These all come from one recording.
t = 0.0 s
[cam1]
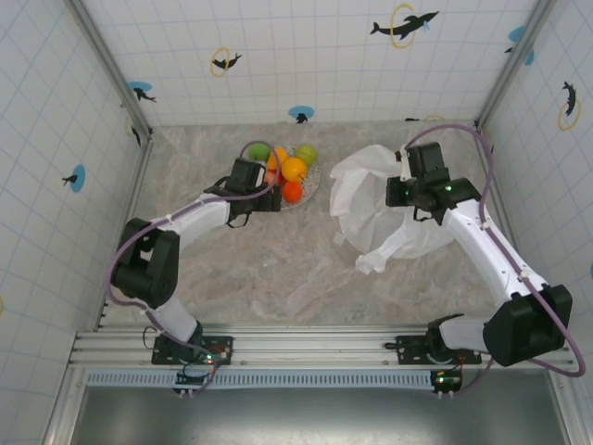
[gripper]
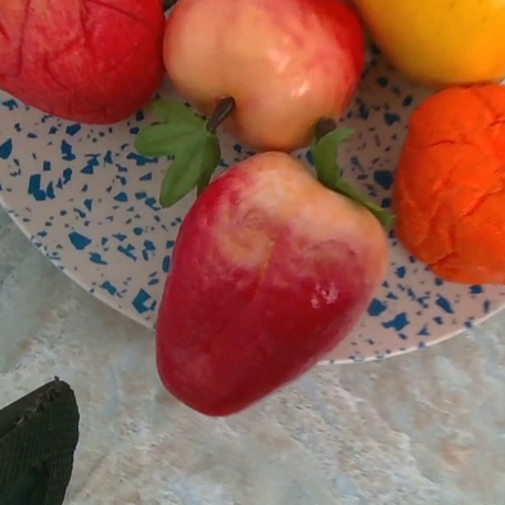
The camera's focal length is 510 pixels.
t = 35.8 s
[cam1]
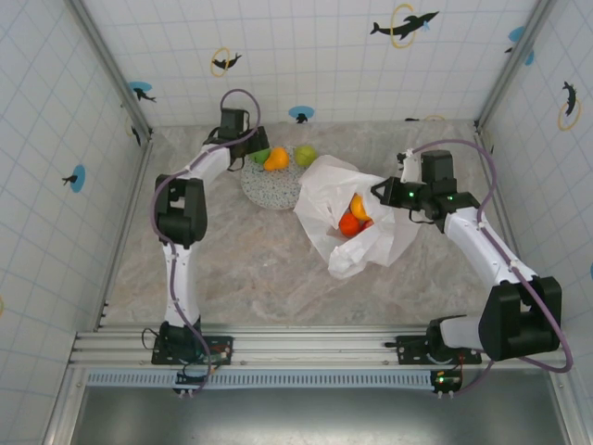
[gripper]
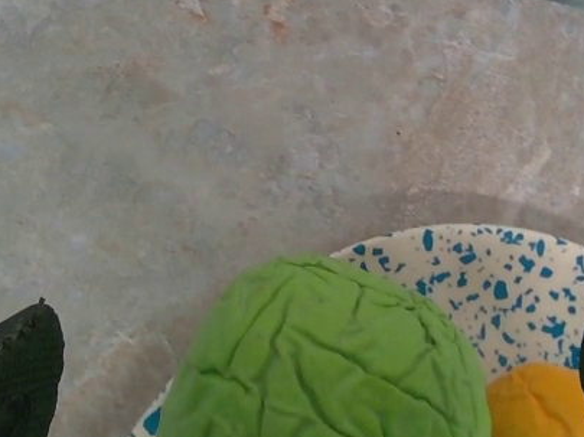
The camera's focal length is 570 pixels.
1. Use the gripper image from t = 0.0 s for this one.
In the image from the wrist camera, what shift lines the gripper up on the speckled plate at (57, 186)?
84mm left, 11mm up
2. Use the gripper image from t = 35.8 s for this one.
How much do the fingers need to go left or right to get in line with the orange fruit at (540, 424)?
51mm right
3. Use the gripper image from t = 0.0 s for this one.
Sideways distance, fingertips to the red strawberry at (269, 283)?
10mm left
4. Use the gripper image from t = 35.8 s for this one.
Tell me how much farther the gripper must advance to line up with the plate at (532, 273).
80mm
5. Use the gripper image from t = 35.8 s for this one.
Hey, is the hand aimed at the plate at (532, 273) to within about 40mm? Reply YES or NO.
NO
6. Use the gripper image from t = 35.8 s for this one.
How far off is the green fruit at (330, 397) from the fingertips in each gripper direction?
2mm right, 14mm down, 2mm back
